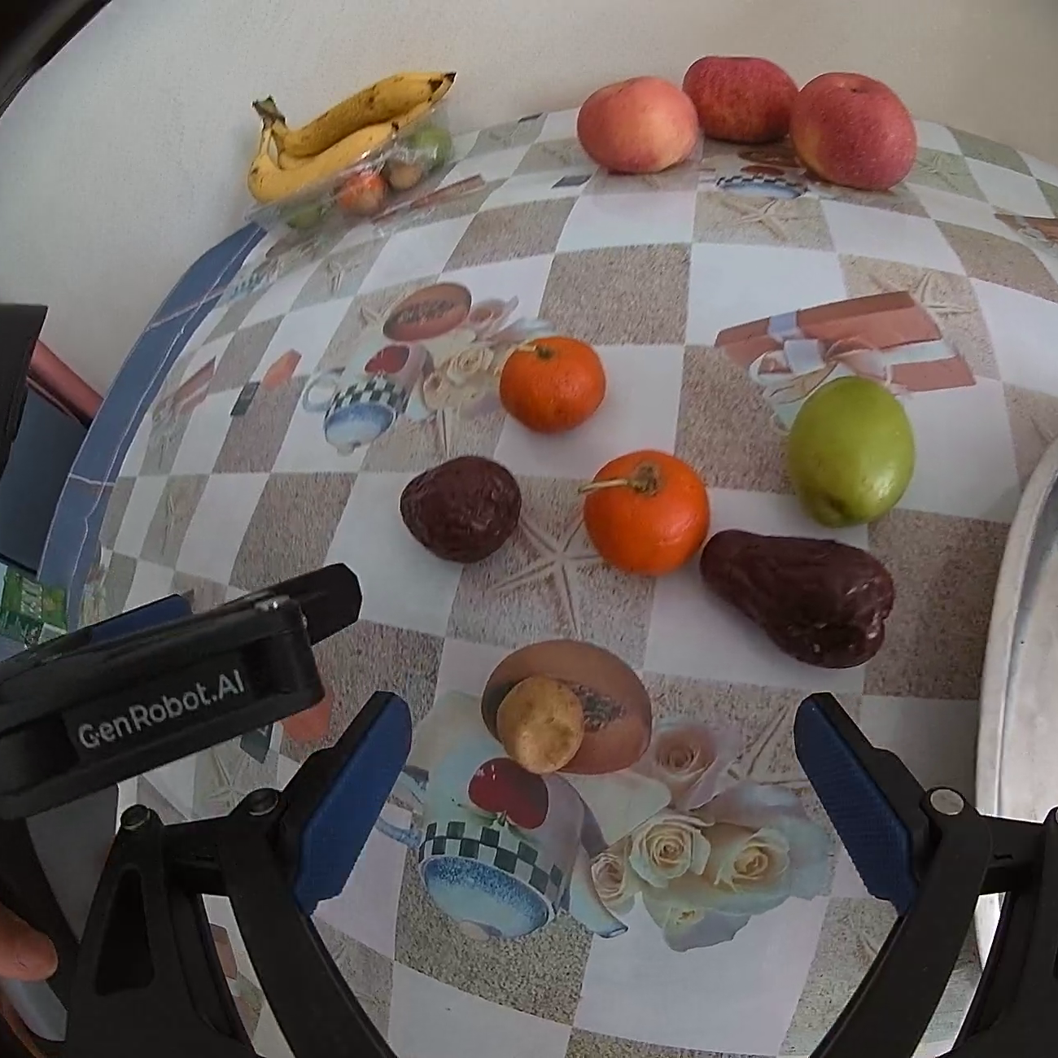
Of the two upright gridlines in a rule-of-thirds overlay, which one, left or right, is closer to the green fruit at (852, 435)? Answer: right
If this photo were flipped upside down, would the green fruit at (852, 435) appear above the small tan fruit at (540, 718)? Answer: no
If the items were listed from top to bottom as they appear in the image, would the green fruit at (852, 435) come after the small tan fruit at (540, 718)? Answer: no
